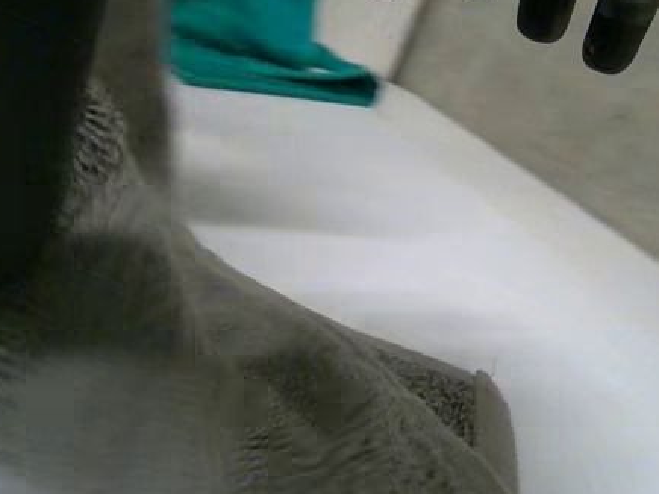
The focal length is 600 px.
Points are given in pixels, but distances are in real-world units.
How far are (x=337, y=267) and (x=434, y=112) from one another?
1.718ft

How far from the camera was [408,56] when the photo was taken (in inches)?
33.13

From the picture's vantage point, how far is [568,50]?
0.620 m

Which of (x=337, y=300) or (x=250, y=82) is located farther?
(x=250, y=82)

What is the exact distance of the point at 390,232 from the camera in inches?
13.60

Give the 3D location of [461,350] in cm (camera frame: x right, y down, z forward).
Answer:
(5.7, 4.5, 26.1)

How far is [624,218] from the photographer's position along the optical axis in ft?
1.843

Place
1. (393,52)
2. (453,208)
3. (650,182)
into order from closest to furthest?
(453,208) → (650,182) → (393,52)

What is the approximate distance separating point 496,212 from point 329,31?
1.375 ft

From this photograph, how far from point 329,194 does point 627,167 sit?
0.353 metres

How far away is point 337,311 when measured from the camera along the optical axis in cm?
25.5

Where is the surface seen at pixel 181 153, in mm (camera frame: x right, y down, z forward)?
(-84, -53, 341)

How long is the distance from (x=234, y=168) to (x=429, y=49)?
548 millimetres

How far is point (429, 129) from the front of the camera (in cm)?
65.9

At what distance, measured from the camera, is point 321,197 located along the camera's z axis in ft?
1.167

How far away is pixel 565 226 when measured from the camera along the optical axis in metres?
0.513

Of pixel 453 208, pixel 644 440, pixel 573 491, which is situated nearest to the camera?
pixel 573 491

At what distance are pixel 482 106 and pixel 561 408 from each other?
53.8 cm

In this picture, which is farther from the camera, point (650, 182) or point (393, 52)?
point (393, 52)

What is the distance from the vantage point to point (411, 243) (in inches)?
13.51

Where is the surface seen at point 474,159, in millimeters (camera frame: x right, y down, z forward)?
(151, -91, 610)

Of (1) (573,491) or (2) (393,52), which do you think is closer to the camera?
(1) (573,491)

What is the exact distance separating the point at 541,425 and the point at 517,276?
0.142 m
